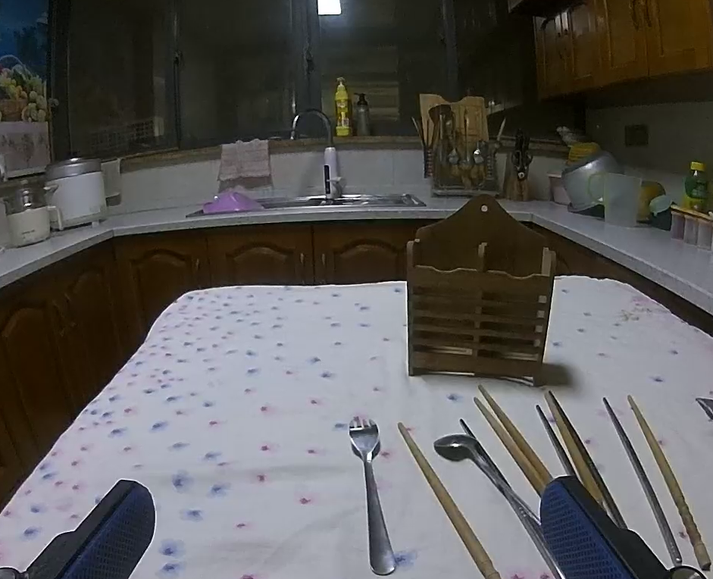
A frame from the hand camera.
Q1. Depth of the table at (245, 380) from the viewer in centimeters? Digits only.
A1. 47

Q2. Depth of the wooden slatted utensil holder at (479, 320) from the viewer in centimeters? Digits only.
A2. 45

Q3. Depth of the spot at pixel (492, 123) from the viewer in centimeters? Digits only.
A3. 200

Q4. Depth of the spoon at (461, 450) from the viewer in centimeters? Digits only.
A4. 35

Q5. Depth of the spot at pixel (232, 459) from the viewer in centimeters? Digits only.
A5. 34

Q6. Depth of the spot at pixel (633, 23) from the viewer in centimeters? Digits only.
A6. 105

Q7. Give the depth of the fork at (373, 495) relative to the camera. Report lengths in centimeters. Digits only.
A7. 30

Q8. Work out how far the spoon at (461, 450) is from the wooden slatted utensil holder at (479, 320). Report lengths in centimeters. Digits only.
A8. 15

